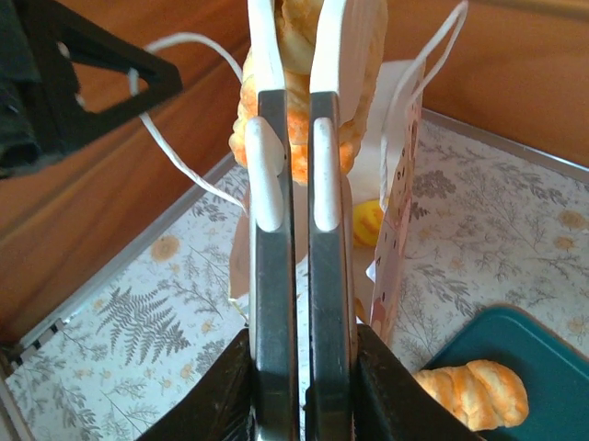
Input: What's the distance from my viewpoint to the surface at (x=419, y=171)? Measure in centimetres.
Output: 53.9 cm
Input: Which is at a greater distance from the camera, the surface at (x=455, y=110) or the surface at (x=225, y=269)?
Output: The surface at (x=455, y=110)
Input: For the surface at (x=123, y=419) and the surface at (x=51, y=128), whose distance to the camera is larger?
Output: The surface at (x=123, y=419)
